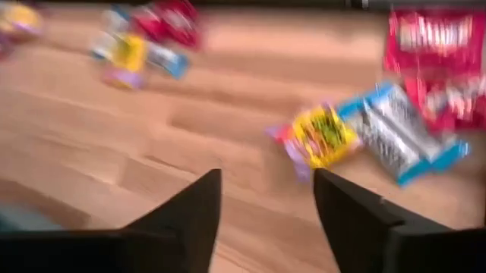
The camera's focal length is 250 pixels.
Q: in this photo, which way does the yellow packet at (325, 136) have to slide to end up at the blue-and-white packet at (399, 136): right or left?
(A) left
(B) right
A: (B)
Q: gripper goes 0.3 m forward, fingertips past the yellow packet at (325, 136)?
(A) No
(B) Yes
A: (B)
